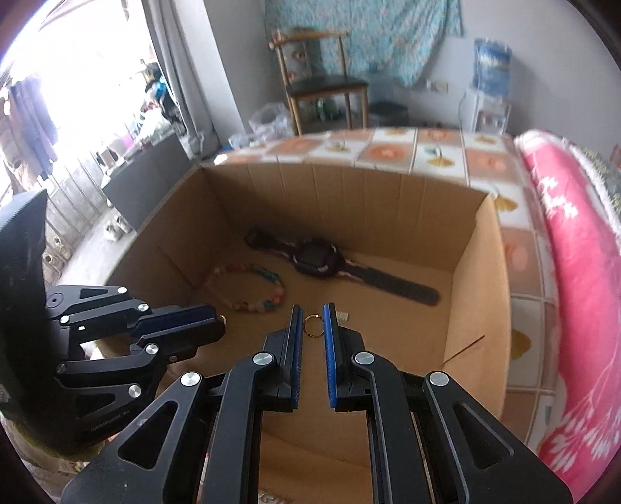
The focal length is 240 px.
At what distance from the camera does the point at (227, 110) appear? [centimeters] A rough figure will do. 128 centimeters
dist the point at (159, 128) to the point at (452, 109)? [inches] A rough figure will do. 74 inches
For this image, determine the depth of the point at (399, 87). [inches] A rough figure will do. 49 inches
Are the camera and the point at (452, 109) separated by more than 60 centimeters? yes
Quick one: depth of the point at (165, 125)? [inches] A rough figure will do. 42 inches
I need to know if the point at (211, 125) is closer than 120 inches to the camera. yes
